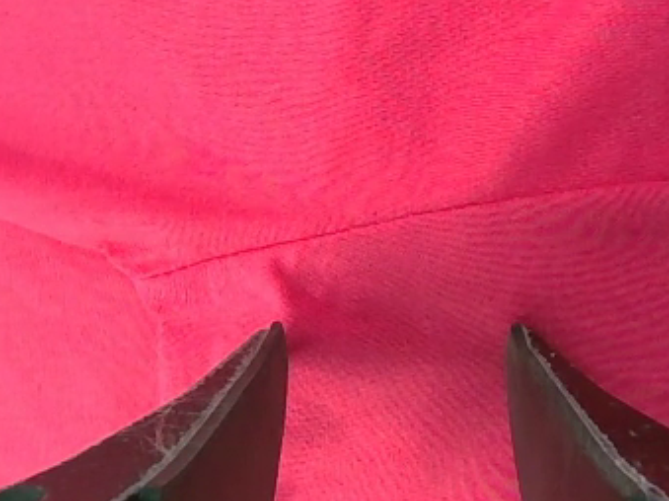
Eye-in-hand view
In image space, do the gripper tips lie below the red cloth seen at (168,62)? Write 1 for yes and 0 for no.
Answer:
1
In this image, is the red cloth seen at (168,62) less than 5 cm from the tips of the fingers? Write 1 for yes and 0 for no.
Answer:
0
